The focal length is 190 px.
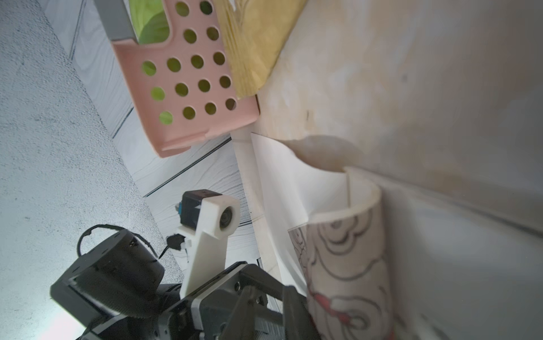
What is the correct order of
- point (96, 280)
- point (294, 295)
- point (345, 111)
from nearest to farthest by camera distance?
1. point (345, 111)
2. point (294, 295)
3. point (96, 280)

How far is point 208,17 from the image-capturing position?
126mm

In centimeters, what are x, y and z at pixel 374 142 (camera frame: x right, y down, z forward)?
(3.0, -0.9, 5.4)

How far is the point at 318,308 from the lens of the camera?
0.206ft

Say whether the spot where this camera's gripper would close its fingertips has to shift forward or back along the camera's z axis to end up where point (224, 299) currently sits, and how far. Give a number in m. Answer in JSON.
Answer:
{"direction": "forward", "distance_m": 0.036}

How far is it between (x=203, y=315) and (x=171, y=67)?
0.155 metres

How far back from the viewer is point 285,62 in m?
0.088

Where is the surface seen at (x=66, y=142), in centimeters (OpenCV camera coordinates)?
(-39.7, -6.3, 37.2)

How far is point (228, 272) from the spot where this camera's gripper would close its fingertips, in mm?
87

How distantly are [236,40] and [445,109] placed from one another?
10.2cm

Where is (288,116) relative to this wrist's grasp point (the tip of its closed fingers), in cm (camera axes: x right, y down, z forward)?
(1.0, -8.1, 0.7)

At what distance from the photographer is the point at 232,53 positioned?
4.52 inches

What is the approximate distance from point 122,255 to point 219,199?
10.0cm

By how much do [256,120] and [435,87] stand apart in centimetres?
14.0

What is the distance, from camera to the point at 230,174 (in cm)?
45.0

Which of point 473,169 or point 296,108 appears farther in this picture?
point 296,108

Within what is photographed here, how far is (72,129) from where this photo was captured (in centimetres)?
36.9

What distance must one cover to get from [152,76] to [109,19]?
30mm

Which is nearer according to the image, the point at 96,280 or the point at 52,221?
the point at 96,280

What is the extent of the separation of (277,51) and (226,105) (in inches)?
2.71

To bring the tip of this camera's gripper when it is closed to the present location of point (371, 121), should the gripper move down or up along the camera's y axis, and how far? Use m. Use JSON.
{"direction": "up", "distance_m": 0.065}

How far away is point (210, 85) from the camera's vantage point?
0.440 feet

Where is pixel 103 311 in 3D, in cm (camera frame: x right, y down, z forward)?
(-15.0, 11.3, 17.1)

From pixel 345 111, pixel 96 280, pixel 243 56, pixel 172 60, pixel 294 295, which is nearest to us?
pixel 345 111

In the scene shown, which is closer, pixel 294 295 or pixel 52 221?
pixel 294 295

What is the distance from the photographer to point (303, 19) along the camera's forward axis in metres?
0.066

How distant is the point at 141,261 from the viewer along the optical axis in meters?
0.179
